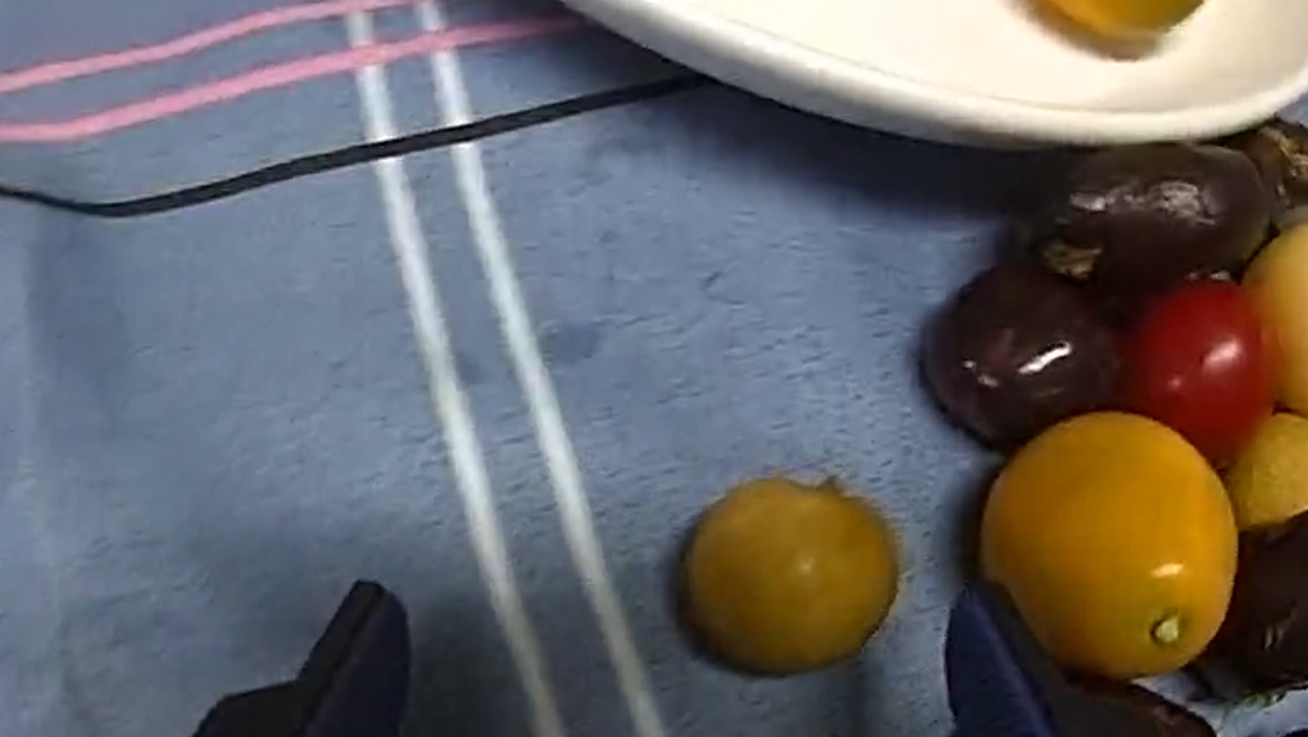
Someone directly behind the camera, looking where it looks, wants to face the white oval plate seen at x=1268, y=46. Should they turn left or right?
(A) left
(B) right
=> B
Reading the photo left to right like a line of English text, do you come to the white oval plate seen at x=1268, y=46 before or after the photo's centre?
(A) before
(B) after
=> B
